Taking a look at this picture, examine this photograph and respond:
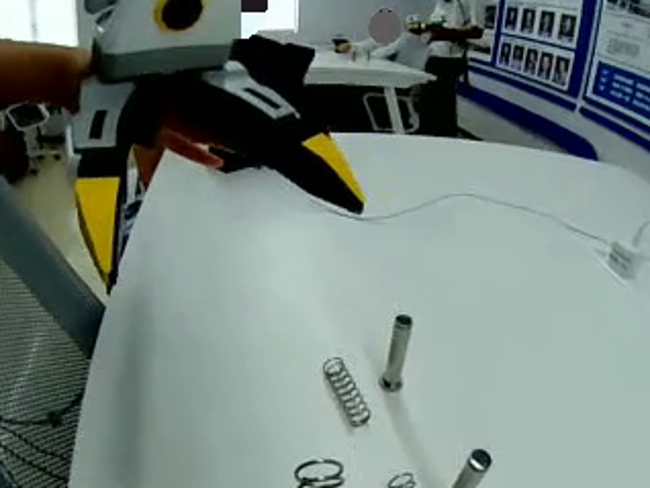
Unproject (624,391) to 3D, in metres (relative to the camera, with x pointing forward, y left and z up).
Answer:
(0.286, -0.256, -0.108)

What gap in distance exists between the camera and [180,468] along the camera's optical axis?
21.7cm

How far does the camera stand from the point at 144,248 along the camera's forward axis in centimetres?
44.2

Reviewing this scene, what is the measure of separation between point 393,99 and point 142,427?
2.204 m

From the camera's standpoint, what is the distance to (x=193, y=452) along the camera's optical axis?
0.229 meters

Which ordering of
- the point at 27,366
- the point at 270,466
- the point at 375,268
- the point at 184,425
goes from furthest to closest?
1. the point at 375,268
2. the point at 27,366
3. the point at 184,425
4. the point at 270,466

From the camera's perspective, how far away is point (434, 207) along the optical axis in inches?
21.97

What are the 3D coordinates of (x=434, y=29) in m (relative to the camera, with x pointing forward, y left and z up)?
(2.394, -0.646, 1.372)

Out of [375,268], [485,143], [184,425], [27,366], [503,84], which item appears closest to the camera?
[184,425]

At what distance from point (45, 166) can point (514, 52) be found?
418.1 cm

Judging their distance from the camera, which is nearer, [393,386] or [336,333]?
[393,386]

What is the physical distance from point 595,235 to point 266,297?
0.489m

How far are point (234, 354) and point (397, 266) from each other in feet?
0.626

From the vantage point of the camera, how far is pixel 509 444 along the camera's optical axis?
0.793ft

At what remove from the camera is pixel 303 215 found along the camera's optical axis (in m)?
0.514

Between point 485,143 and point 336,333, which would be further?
point 485,143

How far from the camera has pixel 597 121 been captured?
2.364 metres

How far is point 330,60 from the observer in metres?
2.532

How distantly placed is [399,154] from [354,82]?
1.553m

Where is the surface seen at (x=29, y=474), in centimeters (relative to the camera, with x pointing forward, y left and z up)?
(21.8, 21.2, -14.6)

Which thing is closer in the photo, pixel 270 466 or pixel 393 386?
pixel 270 466

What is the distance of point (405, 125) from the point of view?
2.540m

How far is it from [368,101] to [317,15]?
241.5 cm
